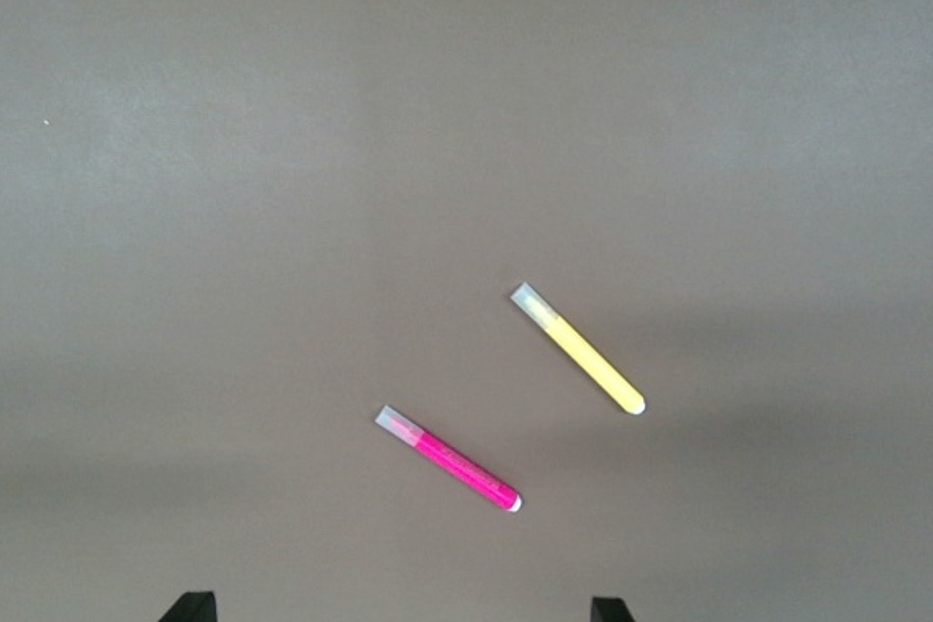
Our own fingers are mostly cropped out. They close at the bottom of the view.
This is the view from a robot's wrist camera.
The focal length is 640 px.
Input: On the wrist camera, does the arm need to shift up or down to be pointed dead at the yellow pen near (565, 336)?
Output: Up.
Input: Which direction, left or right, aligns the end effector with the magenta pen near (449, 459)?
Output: Right.
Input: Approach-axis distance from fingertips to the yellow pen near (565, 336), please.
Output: 305 mm.
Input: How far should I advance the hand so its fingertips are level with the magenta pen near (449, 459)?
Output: 319 mm.
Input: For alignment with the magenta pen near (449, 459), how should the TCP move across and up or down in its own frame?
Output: 13 mm right, 37 mm down.
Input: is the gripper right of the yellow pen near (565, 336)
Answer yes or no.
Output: No.
